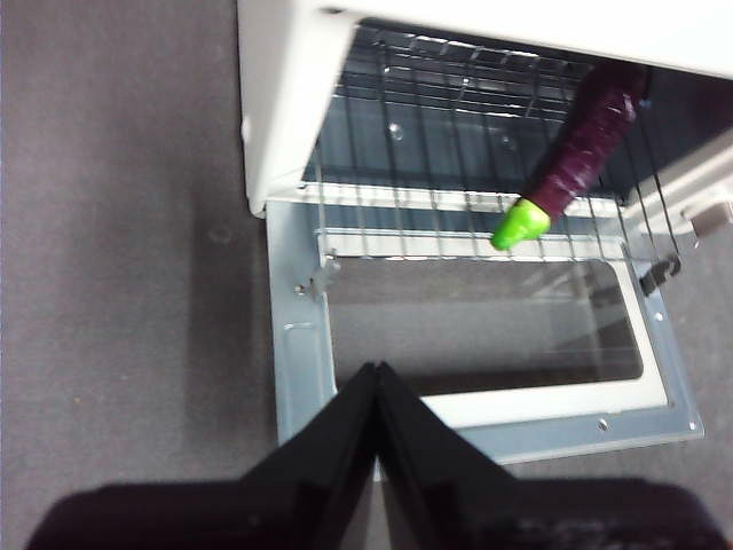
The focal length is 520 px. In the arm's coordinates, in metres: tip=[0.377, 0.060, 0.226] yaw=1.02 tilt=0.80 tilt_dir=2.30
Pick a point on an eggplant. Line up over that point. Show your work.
Eggplant: at (609, 94)
Going straight down, the gripper lands at: (277, 461)
Gap right in the picture ≈ 0.175 m
Gap up in the picture ≈ 0.207 m
Picture right, in the arm's axes = (cos(yaw), sin(yaw)) = (cos(1.02), sin(1.02)) = (0.523, 0.852)
Picture up, in the arm's axes = (-sin(yaw), cos(yaw)) = (-0.852, 0.523)
Move = gap right × picture right + gap up × picture up = 0.175 × (0.523, 0.852) + 0.207 × (-0.852, 0.523) = (-0.085, 0.257) m
Target = tip + move = (0.377, 0.060) + (-0.085, 0.257) = (0.292, 0.317) m
Length of the move = √((-0.085)² + 0.257²) = 0.271 m
Already lined up (within 0.02 m)? 0.271 ≥ 0.02, so no
